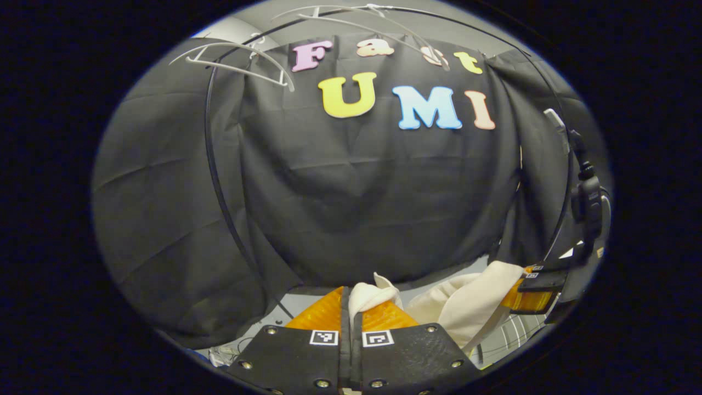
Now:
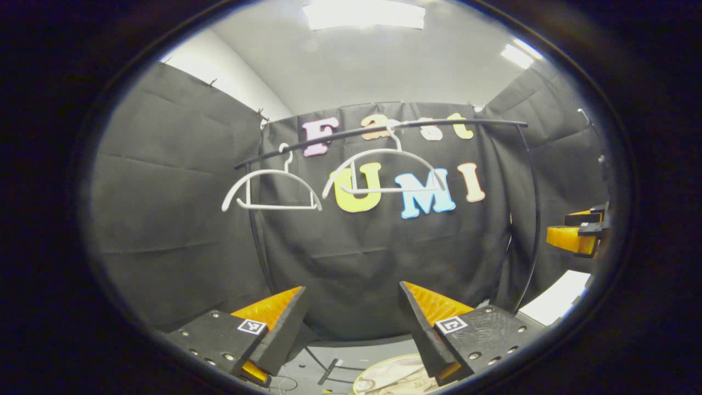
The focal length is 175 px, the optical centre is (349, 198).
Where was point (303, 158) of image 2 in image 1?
[291, 74]
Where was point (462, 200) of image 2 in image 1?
[469, 123]
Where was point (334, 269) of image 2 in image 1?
[315, 184]
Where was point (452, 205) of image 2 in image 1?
[458, 124]
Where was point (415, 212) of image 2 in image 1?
[415, 123]
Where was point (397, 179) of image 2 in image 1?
[395, 89]
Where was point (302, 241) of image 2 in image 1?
[281, 153]
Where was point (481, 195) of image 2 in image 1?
[491, 125]
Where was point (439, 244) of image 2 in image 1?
[442, 164]
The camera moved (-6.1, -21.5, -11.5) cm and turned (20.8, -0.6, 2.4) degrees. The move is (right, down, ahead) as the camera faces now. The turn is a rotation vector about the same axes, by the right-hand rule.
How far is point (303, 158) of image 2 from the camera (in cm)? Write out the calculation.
In image 1: (291, 74)
Lens distortion: too large to triangulate
Estimated depth: about 117.6 cm
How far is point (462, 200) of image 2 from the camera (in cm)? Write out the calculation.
In image 1: (469, 123)
Lens distortion: too large to triangulate
Estimated depth: about 87.8 cm
